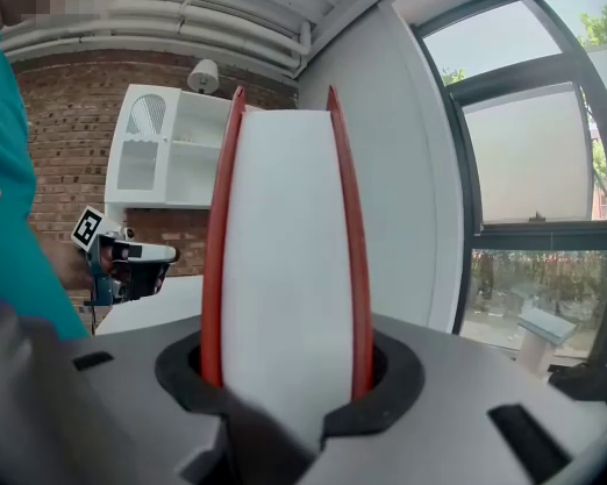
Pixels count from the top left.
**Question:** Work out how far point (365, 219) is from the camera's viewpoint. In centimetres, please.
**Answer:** 99.6 centimetres

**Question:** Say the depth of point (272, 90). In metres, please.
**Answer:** 1.233 metres

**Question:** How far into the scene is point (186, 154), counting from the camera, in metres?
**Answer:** 0.801 metres

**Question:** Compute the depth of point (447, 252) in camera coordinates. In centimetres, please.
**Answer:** 64.8 centimetres

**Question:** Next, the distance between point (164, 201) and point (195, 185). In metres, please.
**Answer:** 0.344 metres

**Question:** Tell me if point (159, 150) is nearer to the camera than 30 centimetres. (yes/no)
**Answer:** no

